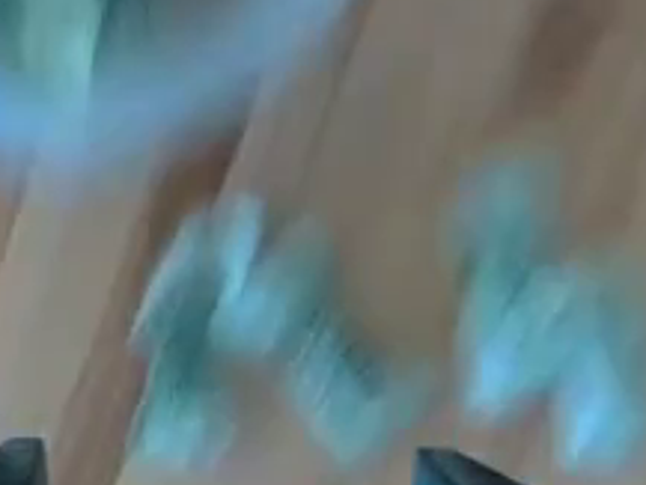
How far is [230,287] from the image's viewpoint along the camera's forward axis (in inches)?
9.07

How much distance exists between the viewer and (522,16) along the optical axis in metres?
0.240

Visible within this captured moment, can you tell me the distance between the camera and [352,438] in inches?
9.56

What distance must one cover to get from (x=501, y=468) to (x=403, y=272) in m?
0.058

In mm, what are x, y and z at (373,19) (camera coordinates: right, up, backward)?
(10, 51, -232)

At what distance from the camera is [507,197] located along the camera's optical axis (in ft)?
0.801

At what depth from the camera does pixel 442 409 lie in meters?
0.247

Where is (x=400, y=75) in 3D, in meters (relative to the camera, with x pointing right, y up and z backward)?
(0.017, 0.038, -0.235)

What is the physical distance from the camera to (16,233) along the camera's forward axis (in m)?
0.218

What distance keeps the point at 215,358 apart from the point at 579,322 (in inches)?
3.51

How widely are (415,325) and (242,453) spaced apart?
53 millimetres

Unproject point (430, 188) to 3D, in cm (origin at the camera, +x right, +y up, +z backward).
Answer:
(2.4, 1.2, -24.0)

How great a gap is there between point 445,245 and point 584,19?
0.200ft

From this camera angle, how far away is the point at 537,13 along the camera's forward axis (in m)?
0.240

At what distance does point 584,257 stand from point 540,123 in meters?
0.035

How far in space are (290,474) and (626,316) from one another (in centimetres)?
9.2

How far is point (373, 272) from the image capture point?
23.9 cm

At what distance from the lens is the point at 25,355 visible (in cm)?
22.2
